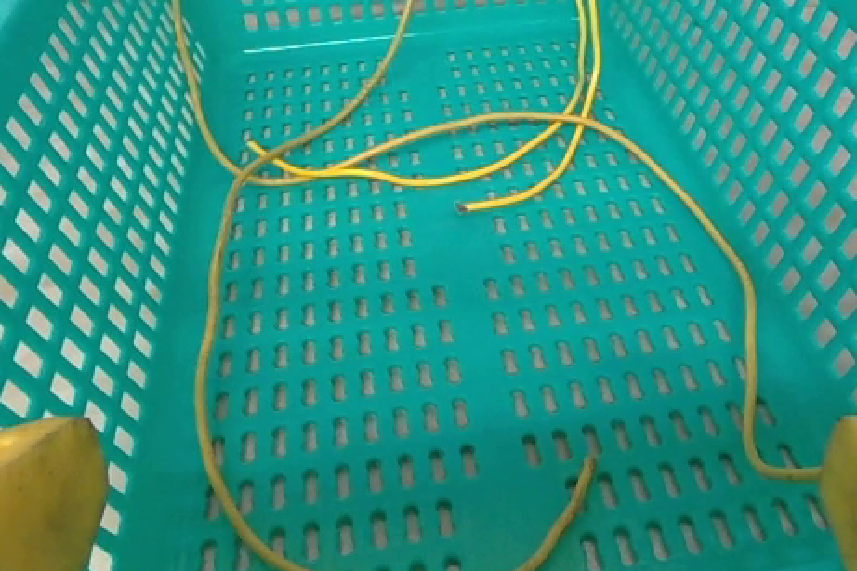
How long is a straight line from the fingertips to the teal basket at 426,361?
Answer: 141 mm
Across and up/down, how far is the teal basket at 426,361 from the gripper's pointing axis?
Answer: 11 mm left and 81 mm down
